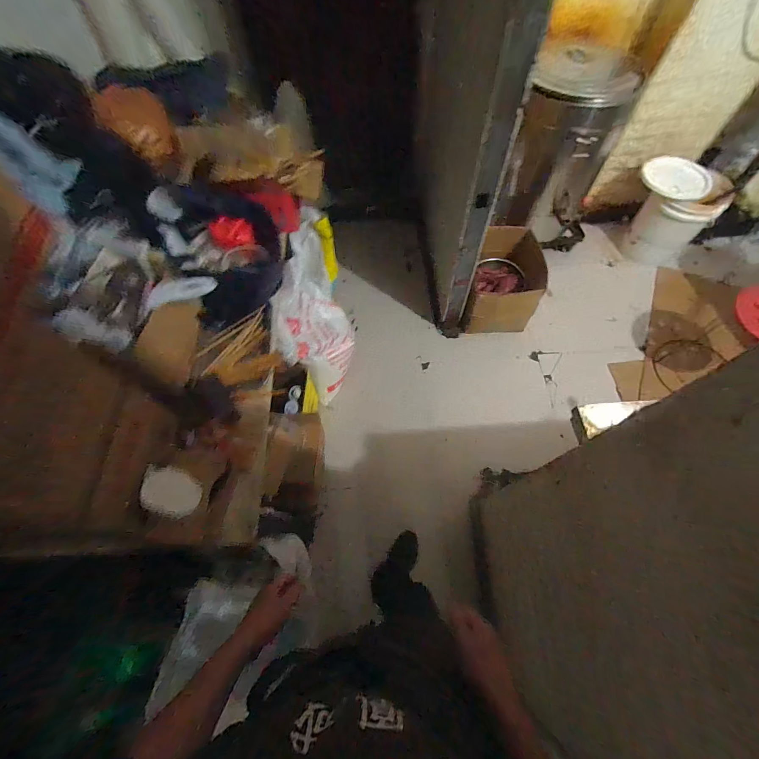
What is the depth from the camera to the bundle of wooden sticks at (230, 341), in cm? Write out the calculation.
Edges: (194, 366), (266, 326)
Real span parallel to the image plane ≈ 25.7 cm
Apparent span = √((266 - 194)² + (366 - 326)²) = 82 px
Focal length ≈ 340 px
Distance from the camera = focal length · real span / apparent span = 340 · 25.7 / 82 = 106.6 cm
